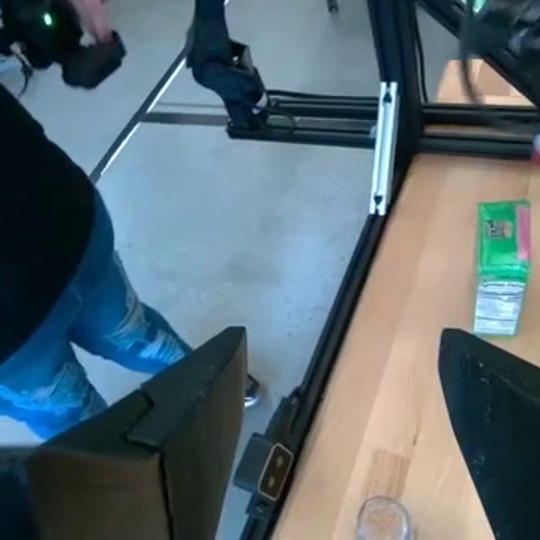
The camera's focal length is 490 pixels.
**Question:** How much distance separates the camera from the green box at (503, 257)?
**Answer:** The green box at (503, 257) sits about 378 millimetres away.

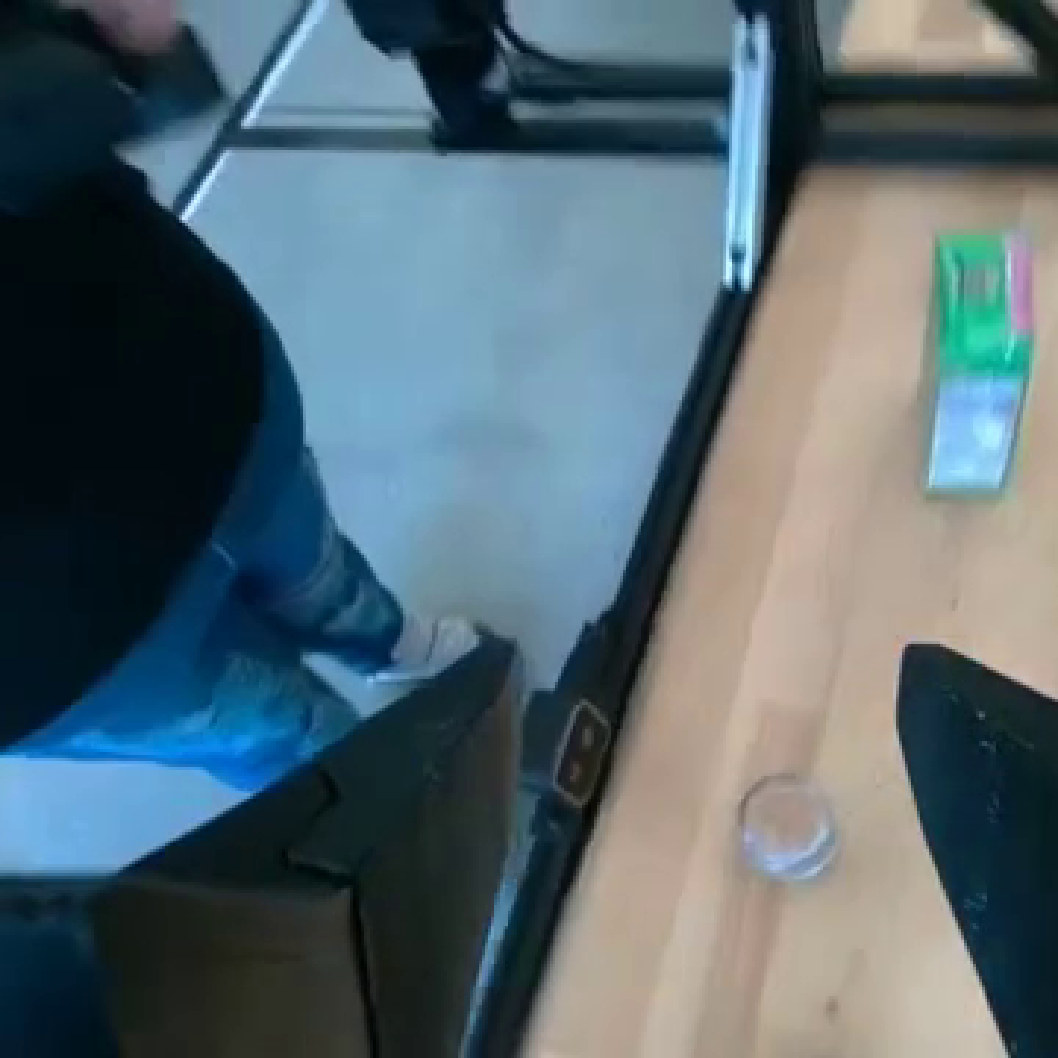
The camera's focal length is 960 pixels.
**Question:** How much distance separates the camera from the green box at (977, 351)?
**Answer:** The green box at (977, 351) sits about 404 millimetres away.

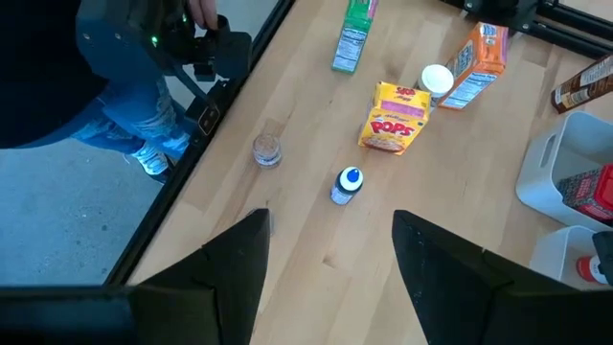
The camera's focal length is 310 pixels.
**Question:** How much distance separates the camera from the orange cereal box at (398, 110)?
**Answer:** The orange cereal box at (398, 110) sits about 388 millimetres away.

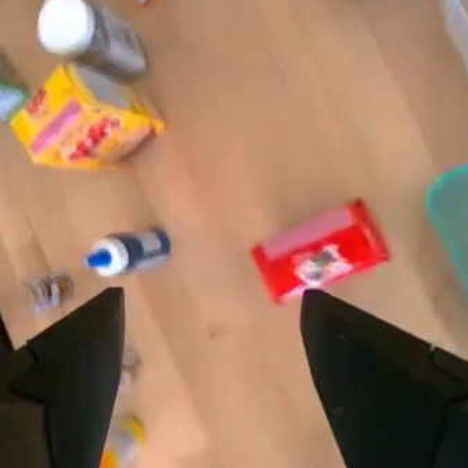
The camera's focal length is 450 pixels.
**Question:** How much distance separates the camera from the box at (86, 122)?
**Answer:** The box at (86, 122) sits about 339 millimetres away.

